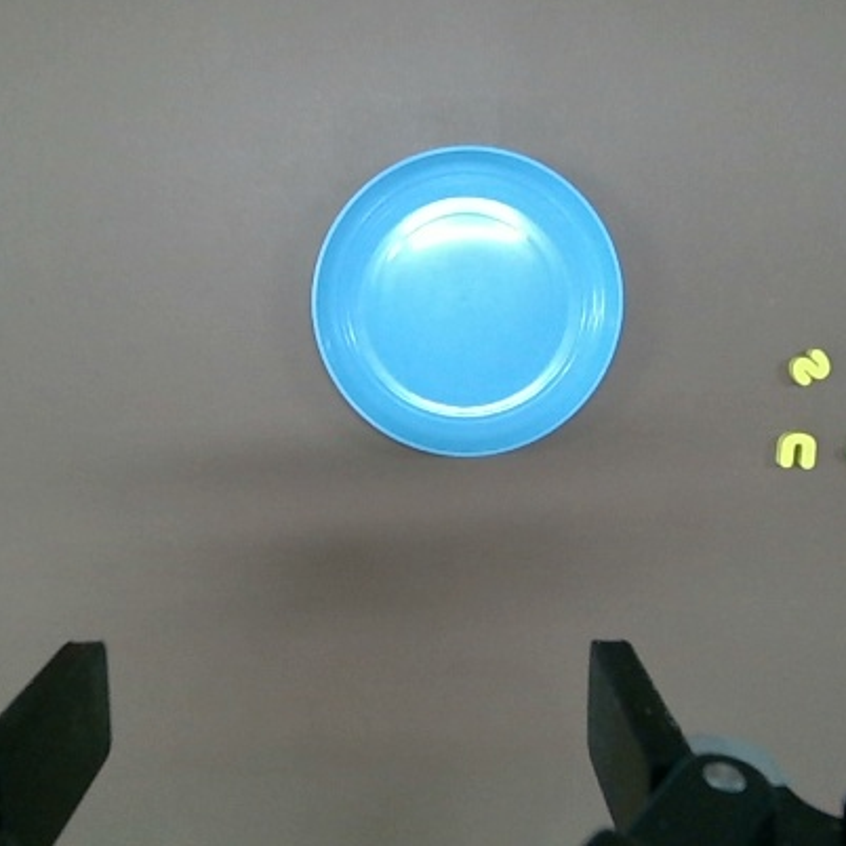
1. Any idea how wide the blue plate is?
7.7 inches wide.
2. Checking: how far is the blue plate from my camera right now?
The depth is 21.0 inches.
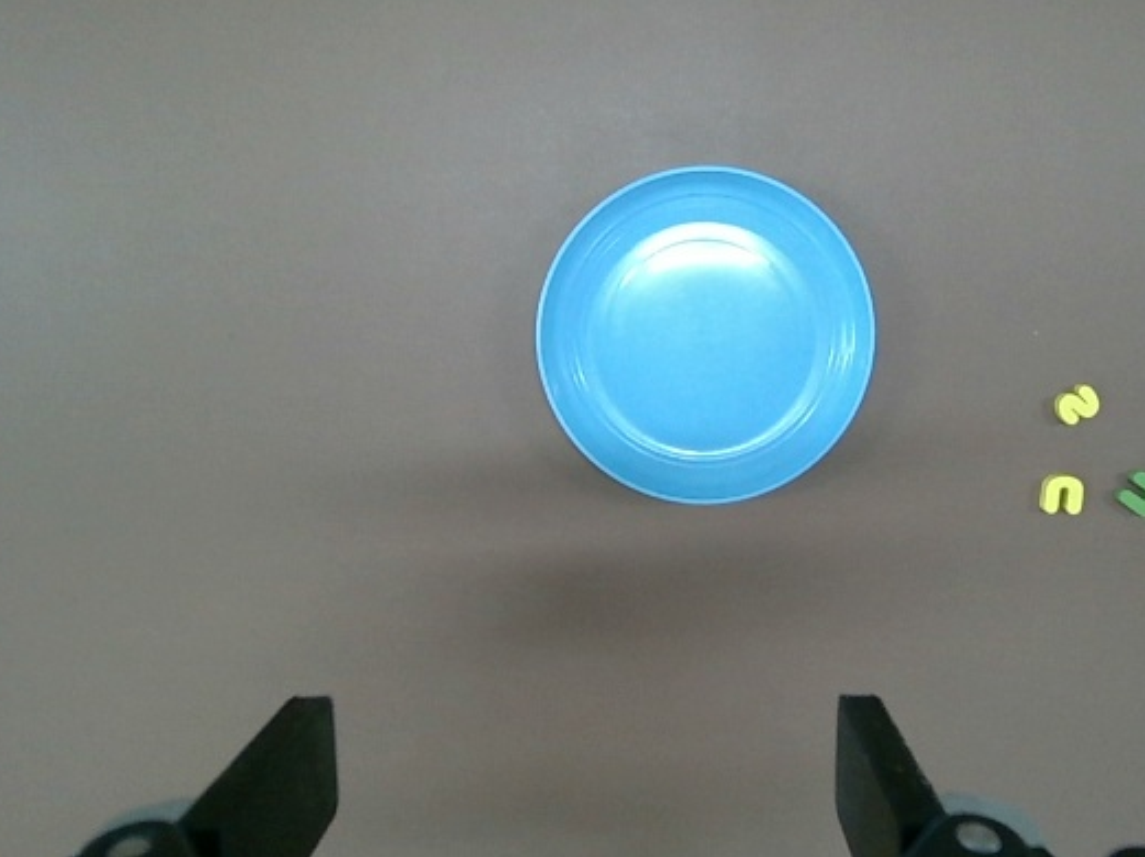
3. Checking: how far is the blue plate from my camera right now?
The depth is 20.1 inches.
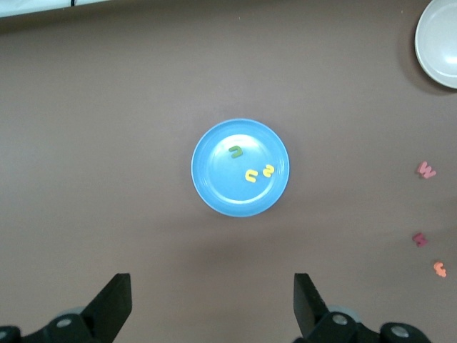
4. Checking: how far is the blue plate from my camera right now?
The depth is 22.5 inches.
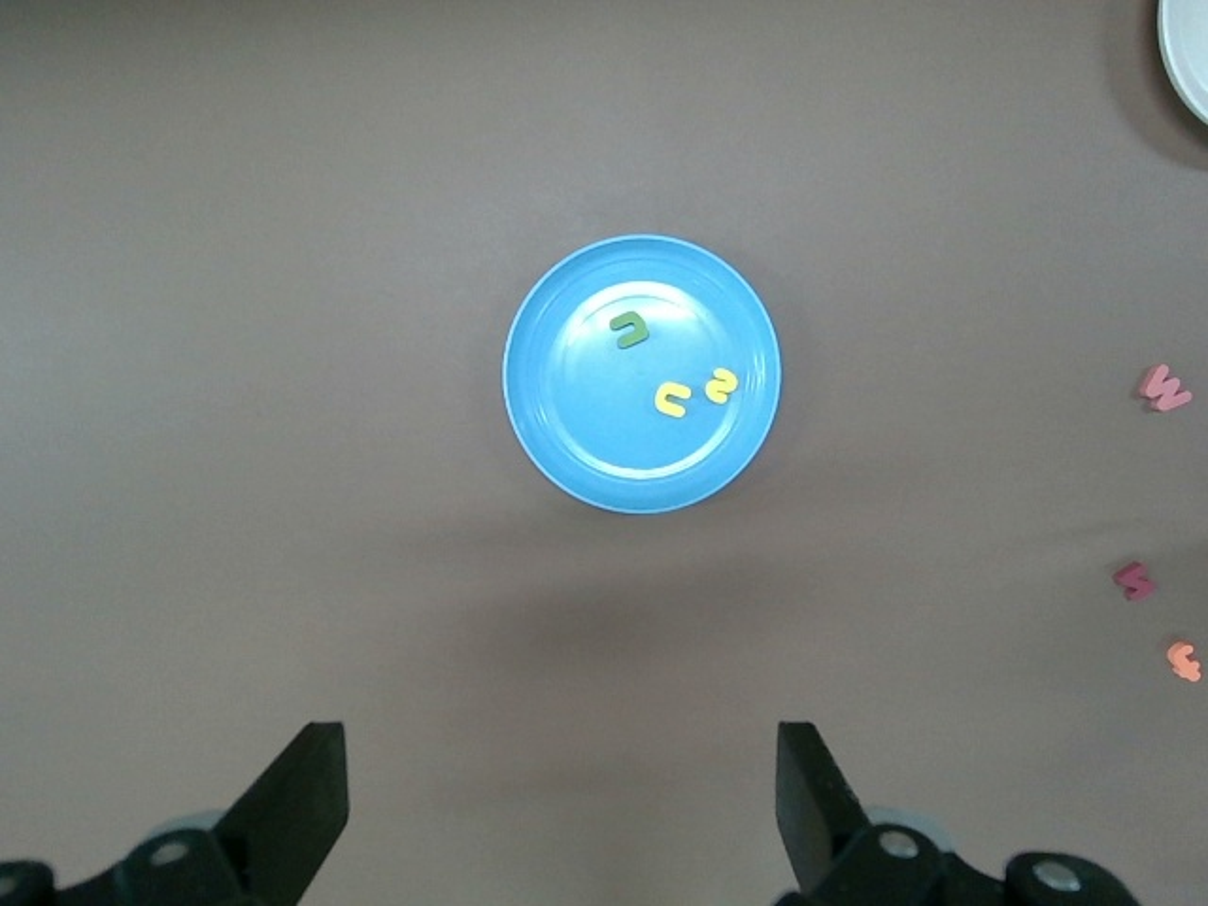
5. Checking: how far is the blue plate from my camera right now?
The depth is 21.0 inches.
